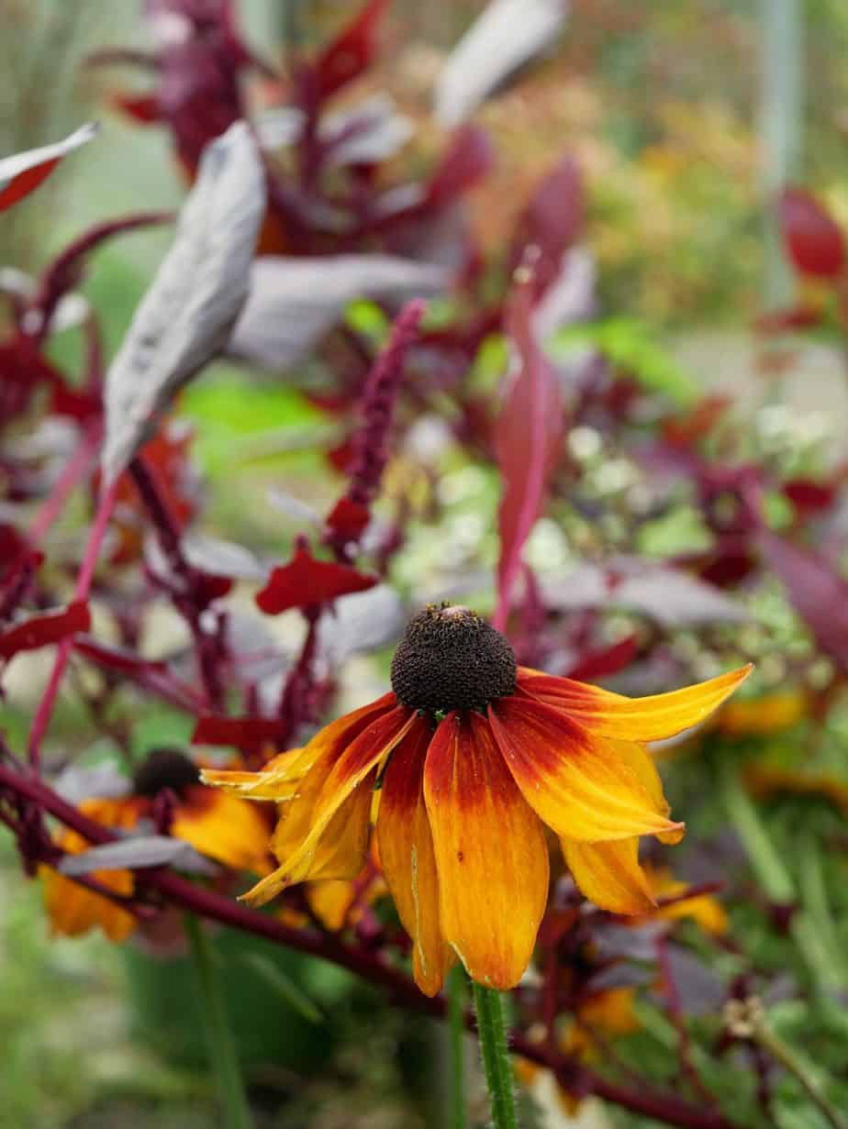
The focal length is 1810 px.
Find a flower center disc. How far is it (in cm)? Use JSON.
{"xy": [451, 661], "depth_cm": 28.1}
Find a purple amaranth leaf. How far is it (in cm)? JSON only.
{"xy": [190, 294], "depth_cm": 34.8}
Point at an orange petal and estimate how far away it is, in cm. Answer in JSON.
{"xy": [413, 859], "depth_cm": 27.2}
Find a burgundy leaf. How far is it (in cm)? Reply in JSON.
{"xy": [525, 443], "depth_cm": 36.0}
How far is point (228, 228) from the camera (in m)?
0.350
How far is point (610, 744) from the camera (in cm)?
27.9
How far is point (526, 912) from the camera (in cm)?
26.5
